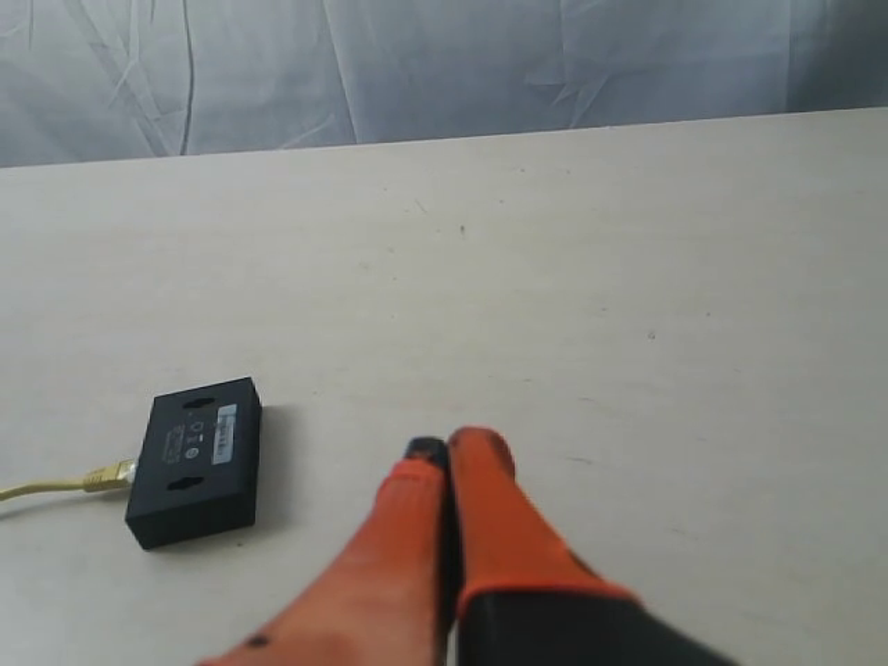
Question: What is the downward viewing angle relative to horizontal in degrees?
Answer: 38

